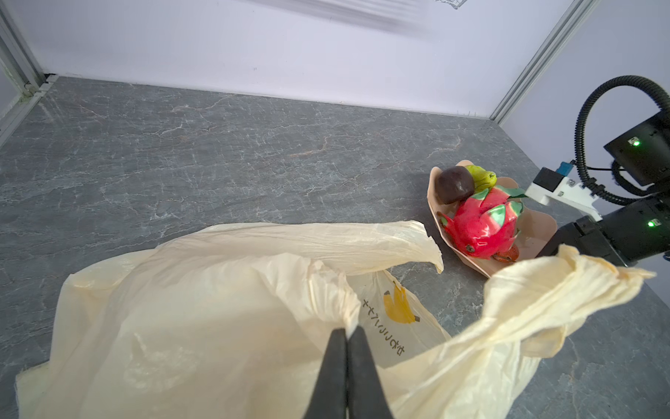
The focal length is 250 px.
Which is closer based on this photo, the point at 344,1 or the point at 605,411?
the point at 605,411

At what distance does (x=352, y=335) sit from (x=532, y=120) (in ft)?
3.049

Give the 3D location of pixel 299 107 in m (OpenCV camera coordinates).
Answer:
(-0.083, -0.229, 0.594)

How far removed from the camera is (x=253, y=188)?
42.3 cm

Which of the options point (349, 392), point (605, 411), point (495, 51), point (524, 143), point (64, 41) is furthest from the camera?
point (524, 143)

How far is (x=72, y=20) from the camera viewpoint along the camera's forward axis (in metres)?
0.445

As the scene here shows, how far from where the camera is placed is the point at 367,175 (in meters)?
0.505

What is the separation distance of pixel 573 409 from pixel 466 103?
0.727 metres

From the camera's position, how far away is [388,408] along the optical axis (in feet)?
0.206

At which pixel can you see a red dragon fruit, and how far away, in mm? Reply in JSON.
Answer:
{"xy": [482, 229], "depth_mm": 362}

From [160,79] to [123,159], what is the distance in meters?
0.228

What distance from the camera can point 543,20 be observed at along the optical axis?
25.02 inches

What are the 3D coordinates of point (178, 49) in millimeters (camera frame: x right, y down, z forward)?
(-317, -304, 508)

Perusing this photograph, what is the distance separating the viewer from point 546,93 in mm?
701

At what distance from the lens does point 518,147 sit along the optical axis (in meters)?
0.741

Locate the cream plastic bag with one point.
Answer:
[212,309]

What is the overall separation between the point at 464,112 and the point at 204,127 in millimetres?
763

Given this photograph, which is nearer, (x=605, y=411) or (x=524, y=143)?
(x=605, y=411)

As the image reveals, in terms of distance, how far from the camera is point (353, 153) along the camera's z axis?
539 mm
